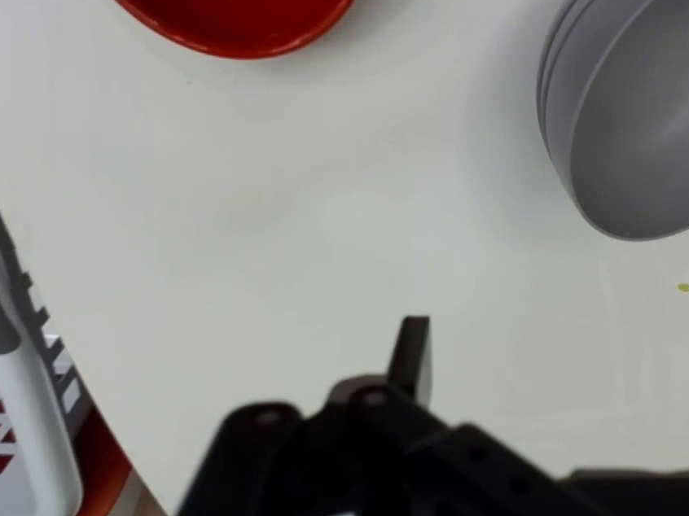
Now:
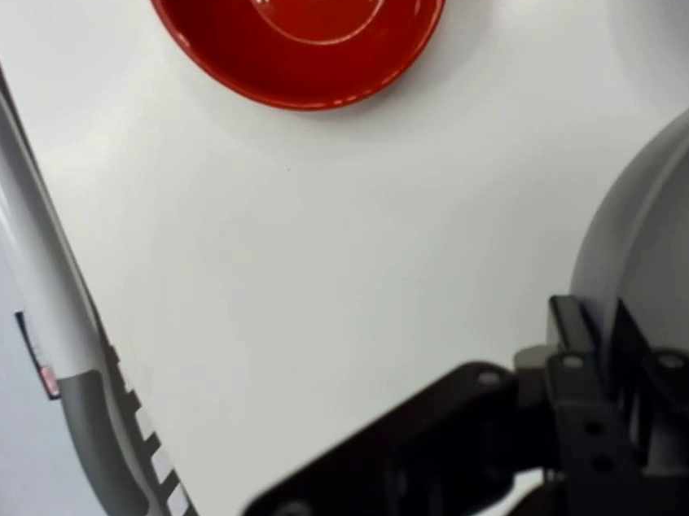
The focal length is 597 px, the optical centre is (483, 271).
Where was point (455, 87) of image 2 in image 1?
[365, 48]
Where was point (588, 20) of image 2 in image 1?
[504, 21]
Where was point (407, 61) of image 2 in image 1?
[312, 35]
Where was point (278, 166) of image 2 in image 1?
[178, 76]
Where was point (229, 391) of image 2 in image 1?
[108, 260]
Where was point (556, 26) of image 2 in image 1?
[473, 18]
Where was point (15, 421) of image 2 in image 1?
out of view
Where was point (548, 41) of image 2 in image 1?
[462, 31]
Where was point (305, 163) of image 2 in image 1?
[205, 80]
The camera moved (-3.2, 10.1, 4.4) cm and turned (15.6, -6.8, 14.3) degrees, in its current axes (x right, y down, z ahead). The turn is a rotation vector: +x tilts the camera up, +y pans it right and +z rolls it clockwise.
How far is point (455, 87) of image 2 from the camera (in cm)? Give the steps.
In image 1: (365, 48)
Lens distortion: small
Without the rotation = (365, 48) rotated by (-15.6, 6.8, -14.3) degrees = (413, 245)
Shift in y = 245 − 87 = 158 px
Pixels from centre = 245 − 271 = -26 px
Depth = (focal length × move down − pixels from centre × move ahead) ÷ shift = (597 × 10.1 − (-26) × 4.4) ÷ 158 = (6029.7 − (-114.4)) ÷ 158 = 6144.1 ÷ 158 = 38.9 cm
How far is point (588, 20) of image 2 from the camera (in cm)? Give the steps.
In image 1: (504, 21)
Lens distortion: small
Without the rotation = (504, 21) rotated by (-15.6, 6.8, -14.3) degrees = (532, 188)
Shift in y = 188 − 20 = 168 px
Pixels from centre = 188 − 271 = -83 px
Depth = (focal length × move down − pixels from centre × move ahead) ÷ shift = (597 × 10.1 − (-83) × 4.4) ÷ 168 = (6029.7 − (-365.2)) ÷ 168 = 6394.9 ÷ 168 = 38.1 cm
